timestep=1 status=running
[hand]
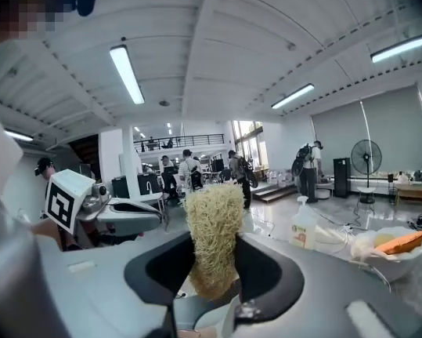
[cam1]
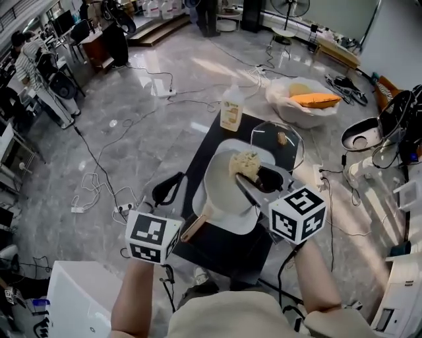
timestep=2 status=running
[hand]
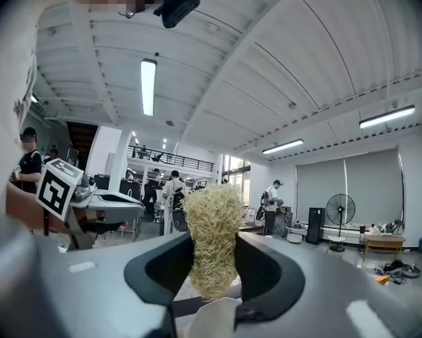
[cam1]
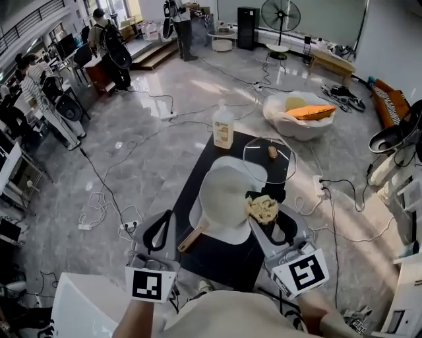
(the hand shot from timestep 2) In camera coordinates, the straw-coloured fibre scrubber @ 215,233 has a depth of 0.3 feet.
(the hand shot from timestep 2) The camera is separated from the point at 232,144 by 12.3 feet.
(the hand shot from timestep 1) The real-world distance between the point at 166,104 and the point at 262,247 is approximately 8.1 feet.
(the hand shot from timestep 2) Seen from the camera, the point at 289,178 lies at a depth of 12.4 feet.
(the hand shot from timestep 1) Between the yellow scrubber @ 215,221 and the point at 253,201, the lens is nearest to the yellow scrubber @ 215,221.
